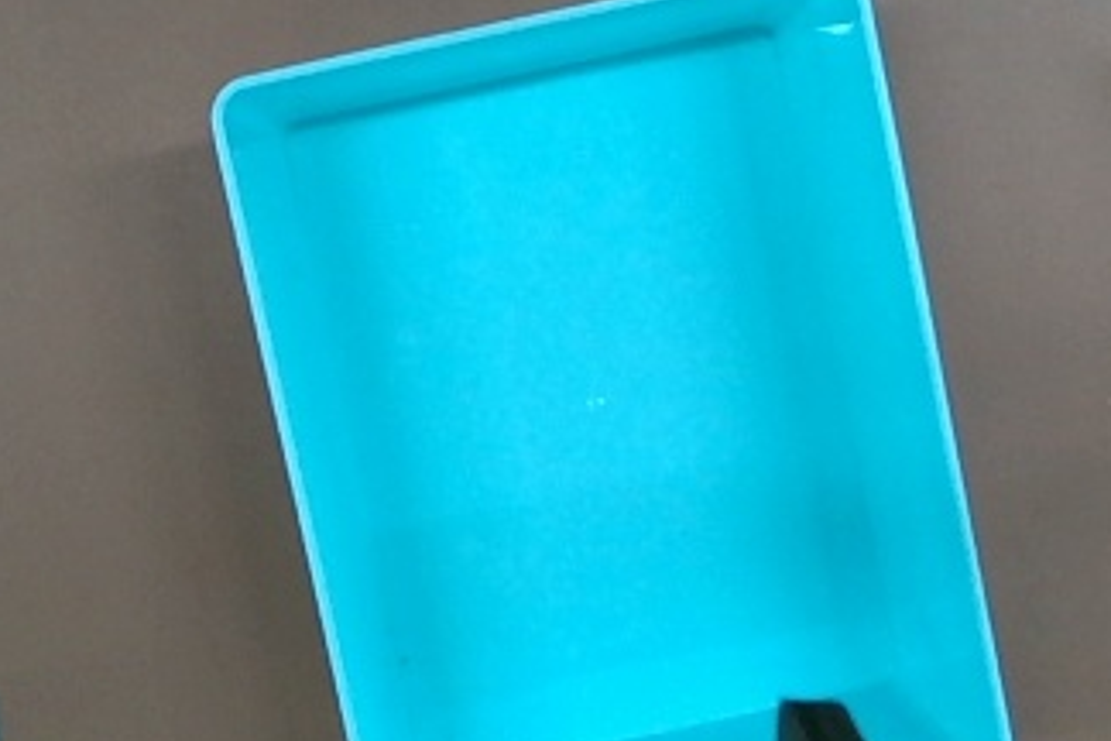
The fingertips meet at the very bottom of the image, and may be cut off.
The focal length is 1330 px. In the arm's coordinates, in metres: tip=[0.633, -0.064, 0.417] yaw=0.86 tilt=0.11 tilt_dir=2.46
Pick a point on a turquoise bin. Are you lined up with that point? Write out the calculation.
Turquoise bin: pixel (594, 324)
Going straight down, the gripper lands at: (455, 374)
Offset right in the image ≈ 0.061 m
Offset up in the image ≈ 0.021 m
Image right, in the arm's axes = (cos(yaw), sin(yaw)) = (cos(0.86), sin(0.86)) = (0.652, 0.758)
Image up, in the arm's axes = (-sin(yaw), cos(yaw)) = (-0.758, 0.652)
Move = offset right × image right + offset up × image up = 0.061 × (0.652, 0.758) + 0.021 × (-0.758, 0.652) = (0.024, 0.060) m
New position = tip + move = (0.633, -0.064) + (0.024, 0.060) = (0.657, -0.004) m
Length of the move = √(0.024² + 0.060²) = 0.065 m
Lined up (within 0.02 m)? 0.065 ≥ 0.02, so no
